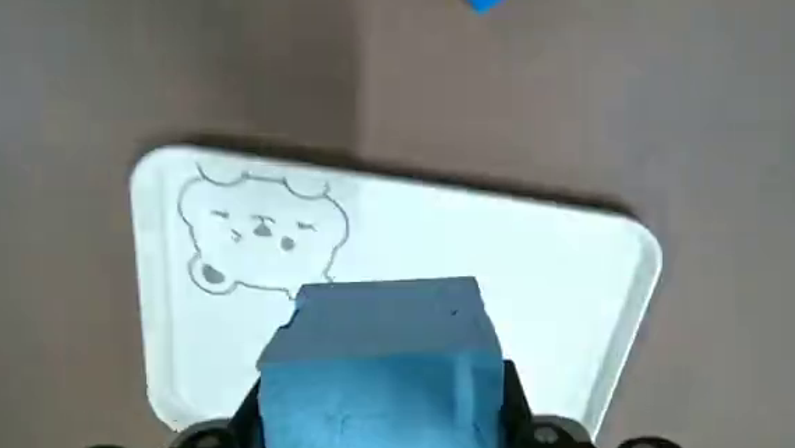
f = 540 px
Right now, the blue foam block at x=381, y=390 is 1.4 inches from the gripper tips.
